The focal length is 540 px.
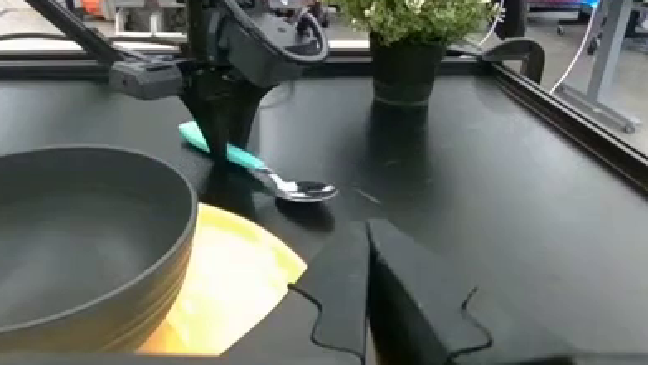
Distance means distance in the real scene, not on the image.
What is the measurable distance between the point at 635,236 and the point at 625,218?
24 mm

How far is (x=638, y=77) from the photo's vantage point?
339.4cm

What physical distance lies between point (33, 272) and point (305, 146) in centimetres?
26.9

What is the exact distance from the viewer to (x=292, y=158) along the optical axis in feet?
1.58

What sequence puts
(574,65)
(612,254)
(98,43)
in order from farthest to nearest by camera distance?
(574,65), (98,43), (612,254)

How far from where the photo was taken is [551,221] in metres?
0.42

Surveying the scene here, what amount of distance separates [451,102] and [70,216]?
1.451ft

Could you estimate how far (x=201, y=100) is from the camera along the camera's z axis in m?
0.42

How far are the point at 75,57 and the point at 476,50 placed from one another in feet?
1.72

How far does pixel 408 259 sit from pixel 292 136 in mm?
440

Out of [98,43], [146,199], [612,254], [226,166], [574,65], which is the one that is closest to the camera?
[146,199]

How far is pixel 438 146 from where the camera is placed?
519mm

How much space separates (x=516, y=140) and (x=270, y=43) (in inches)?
11.32

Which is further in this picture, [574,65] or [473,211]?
[574,65]

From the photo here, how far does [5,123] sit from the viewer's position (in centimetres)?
51.2

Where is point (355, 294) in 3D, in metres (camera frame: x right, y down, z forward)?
(0.004, 0.015, 0.074)

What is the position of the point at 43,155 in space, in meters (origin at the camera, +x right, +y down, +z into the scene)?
(-0.164, -0.016, 0.307)

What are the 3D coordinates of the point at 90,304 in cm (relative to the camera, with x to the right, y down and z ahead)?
(-8.7, 4.5, 19.8)

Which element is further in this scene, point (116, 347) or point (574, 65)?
point (574, 65)

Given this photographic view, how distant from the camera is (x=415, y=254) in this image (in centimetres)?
8.7

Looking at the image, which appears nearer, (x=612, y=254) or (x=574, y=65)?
(x=612, y=254)

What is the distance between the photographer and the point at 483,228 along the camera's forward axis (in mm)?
402

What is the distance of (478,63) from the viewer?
72.4cm
